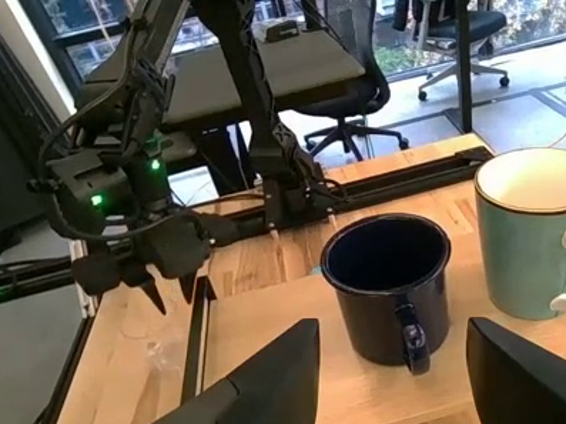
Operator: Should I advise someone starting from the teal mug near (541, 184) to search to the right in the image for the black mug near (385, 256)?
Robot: no
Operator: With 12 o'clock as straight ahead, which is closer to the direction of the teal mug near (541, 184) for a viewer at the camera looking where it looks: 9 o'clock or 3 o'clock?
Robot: 3 o'clock
